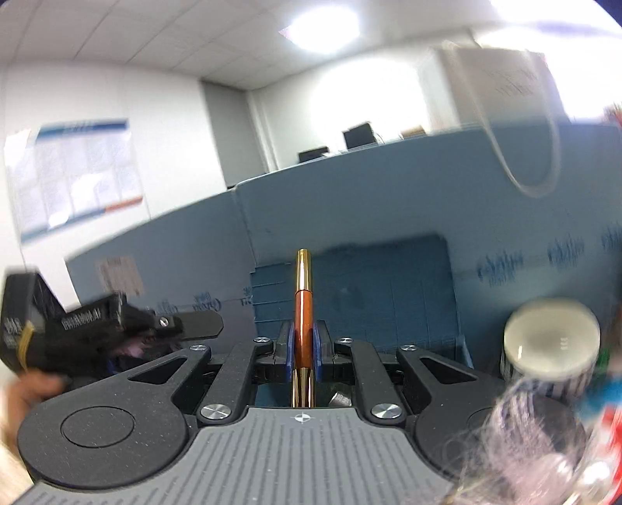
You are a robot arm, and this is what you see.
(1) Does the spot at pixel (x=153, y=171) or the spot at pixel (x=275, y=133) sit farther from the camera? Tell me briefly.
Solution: I think the spot at pixel (x=275, y=133).
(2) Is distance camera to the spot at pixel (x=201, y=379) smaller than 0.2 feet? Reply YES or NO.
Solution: NO
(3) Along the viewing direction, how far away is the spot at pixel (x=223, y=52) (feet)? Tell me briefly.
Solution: It's 8.0 feet away.
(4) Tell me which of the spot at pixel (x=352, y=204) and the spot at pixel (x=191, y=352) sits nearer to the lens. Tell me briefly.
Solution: The spot at pixel (x=191, y=352) is the nearer one.
